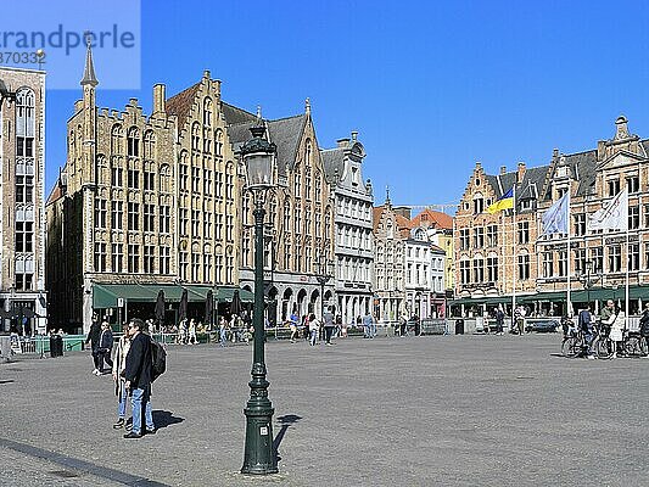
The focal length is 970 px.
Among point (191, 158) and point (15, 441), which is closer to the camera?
point (15, 441)

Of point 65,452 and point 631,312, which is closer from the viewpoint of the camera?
point 65,452

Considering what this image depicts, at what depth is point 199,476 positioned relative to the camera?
1008 centimetres

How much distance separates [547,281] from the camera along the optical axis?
7716cm

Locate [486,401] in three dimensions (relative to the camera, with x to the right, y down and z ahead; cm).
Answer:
(281, 274, 1690)

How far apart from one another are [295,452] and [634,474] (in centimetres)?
393

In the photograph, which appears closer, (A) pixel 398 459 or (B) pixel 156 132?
(A) pixel 398 459

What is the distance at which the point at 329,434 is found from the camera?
13.1 metres

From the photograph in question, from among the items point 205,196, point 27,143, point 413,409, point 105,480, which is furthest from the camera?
point 205,196

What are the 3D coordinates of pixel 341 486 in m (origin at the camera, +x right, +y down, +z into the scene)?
(0.17, 2.38, 9.52)

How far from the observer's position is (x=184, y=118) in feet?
216

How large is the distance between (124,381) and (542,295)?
65.7m

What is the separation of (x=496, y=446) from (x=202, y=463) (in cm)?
358

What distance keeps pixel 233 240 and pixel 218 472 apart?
2318 inches

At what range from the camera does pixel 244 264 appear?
6949 centimetres

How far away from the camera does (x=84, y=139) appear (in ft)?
195

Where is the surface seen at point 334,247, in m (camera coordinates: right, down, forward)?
(0.80, 0.35, 79.94)

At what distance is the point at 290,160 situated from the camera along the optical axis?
74.9 m

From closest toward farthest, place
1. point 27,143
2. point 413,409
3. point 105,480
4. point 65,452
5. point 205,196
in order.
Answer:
point 105,480 → point 65,452 → point 413,409 → point 27,143 → point 205,196

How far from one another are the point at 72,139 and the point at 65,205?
4.76m

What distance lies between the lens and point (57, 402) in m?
17.7

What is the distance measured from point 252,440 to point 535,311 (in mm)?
69579

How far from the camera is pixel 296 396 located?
18.3 meters
